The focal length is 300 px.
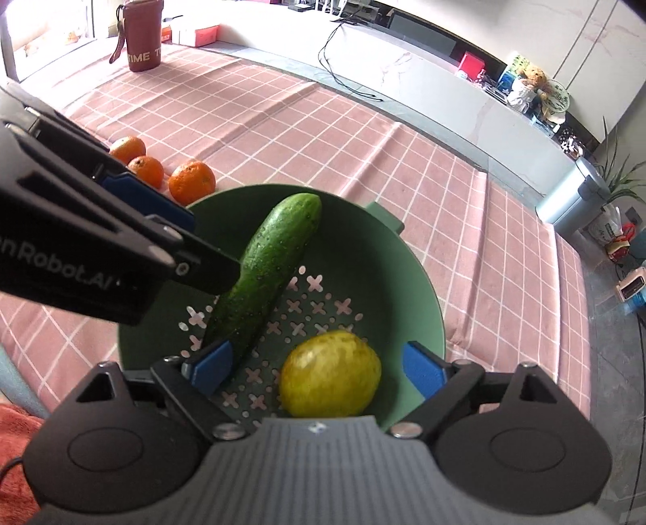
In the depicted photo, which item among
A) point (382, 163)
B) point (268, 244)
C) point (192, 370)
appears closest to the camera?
point (192, 370)

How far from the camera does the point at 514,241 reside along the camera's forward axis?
0.374 meters

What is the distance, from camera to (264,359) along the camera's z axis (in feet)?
0.728

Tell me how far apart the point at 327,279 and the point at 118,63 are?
664 mm

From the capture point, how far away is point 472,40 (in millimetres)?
1117

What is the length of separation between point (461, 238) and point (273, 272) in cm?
26.1

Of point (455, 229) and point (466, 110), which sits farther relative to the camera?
point (466, 110)

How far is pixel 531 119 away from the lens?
1172mm

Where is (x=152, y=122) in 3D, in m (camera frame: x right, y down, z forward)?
(-0.228, -0.205, 0.335)

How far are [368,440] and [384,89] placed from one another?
5.589 ft

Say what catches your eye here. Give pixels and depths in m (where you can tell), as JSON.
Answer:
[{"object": "cucumber", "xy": [266, 263], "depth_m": 0.186}, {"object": "green colander", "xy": [411, 275], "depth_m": 0.200}, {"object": "yellow-green round fruit", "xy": [329, 380], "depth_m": 0.168}, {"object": "dark red cup", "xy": [143, 34]}]

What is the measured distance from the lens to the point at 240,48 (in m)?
1.431

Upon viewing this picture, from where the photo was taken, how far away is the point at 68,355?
177 mm

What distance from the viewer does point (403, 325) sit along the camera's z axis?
0.206 metres

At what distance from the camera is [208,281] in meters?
0.113

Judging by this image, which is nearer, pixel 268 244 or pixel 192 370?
pixel 192 370

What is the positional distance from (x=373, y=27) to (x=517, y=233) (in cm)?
161.4

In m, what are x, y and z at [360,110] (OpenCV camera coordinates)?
(0.070, -0.271, 0.452)
